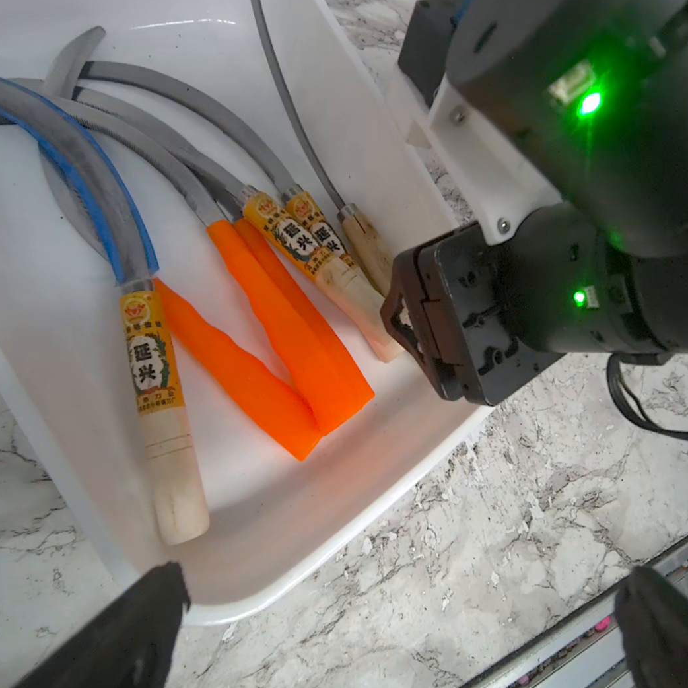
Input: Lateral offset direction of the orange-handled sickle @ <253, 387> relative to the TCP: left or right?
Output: left
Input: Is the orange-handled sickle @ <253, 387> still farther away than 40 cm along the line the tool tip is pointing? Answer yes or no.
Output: no
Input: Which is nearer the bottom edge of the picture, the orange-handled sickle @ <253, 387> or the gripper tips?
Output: the gripper tips
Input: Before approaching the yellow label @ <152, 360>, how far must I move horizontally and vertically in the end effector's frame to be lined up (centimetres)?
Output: left by 13.1 cm; down by 3.5 cm
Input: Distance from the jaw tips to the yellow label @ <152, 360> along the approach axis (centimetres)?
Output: around 14.8 cm
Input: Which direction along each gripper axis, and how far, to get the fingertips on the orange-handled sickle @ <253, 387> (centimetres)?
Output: left by 8.3 cm; down by 6.1 cm; forward by 16.3 cm
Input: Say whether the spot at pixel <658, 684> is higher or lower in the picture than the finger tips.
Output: lower
